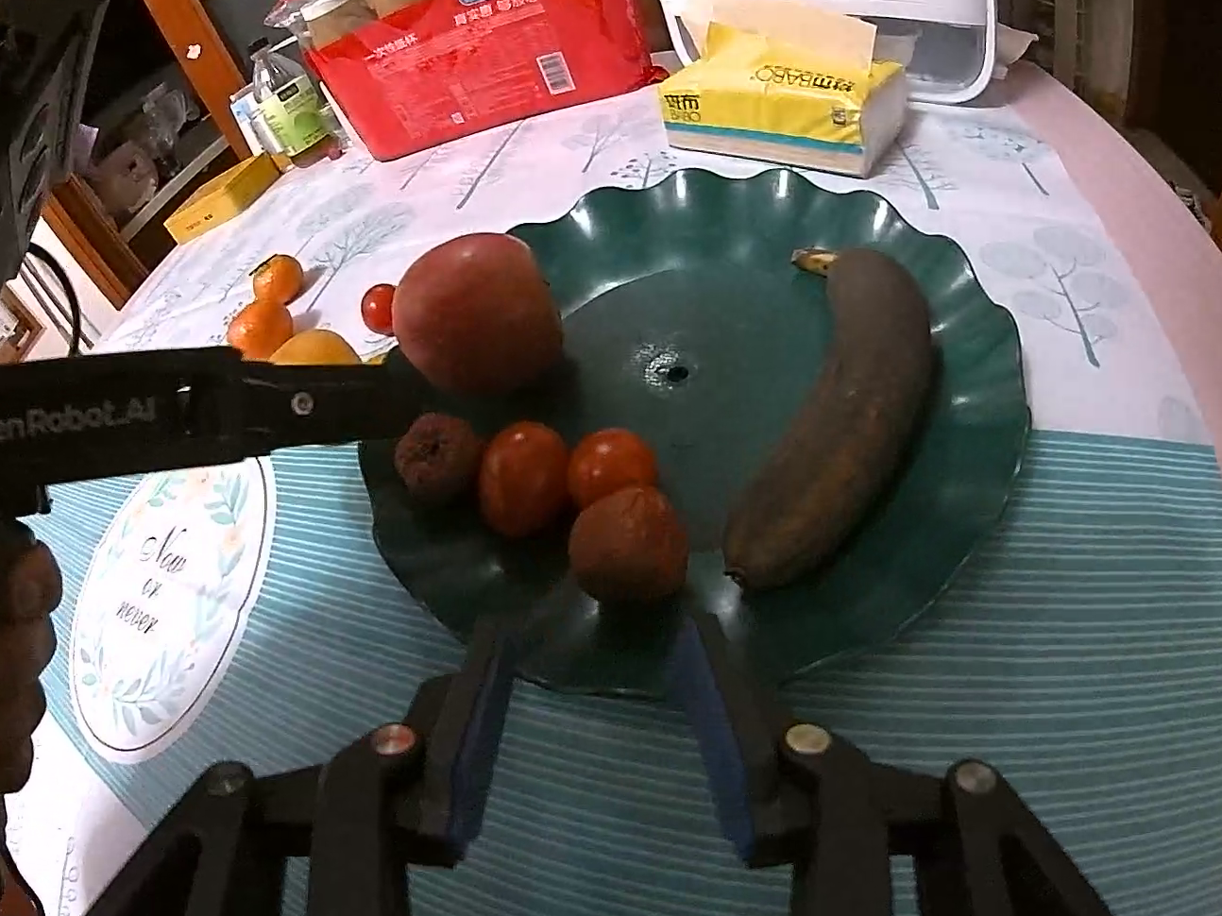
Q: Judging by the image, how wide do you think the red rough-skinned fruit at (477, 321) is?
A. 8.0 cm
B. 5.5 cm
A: B
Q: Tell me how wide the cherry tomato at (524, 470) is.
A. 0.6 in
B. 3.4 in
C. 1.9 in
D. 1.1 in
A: D
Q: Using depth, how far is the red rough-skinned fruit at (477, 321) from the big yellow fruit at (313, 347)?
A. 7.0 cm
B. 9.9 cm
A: B
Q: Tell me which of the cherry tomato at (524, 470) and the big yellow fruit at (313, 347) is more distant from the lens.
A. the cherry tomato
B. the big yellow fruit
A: B
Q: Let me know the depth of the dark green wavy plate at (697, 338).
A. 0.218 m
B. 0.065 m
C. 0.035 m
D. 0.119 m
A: A
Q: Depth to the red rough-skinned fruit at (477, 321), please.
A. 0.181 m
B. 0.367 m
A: A
